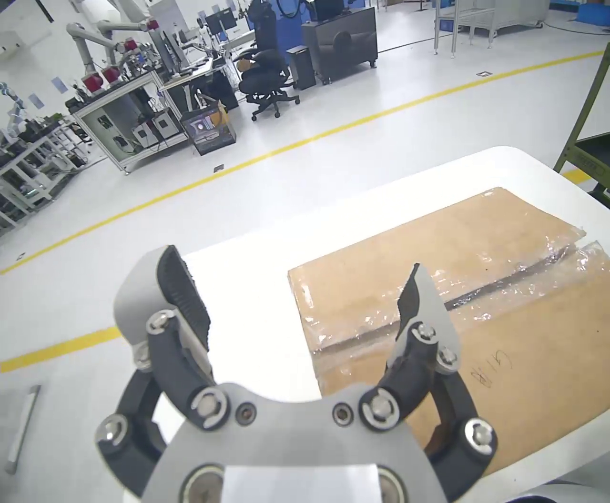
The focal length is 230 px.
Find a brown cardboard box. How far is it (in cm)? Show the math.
Position in the image: (476, 304)
Opposite edges: (421, 217), (518, 460)
Size in the image = √((518 − 421)² + (460 − 217)²) = 262 px
Real size ≈ 25.1 cm
Distance = focal length × real size ÷ size in the image = 230 × 25.1 ÷ 262 = 22.0 cm
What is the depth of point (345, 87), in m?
2.75
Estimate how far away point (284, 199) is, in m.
1.72
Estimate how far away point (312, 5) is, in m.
2.62
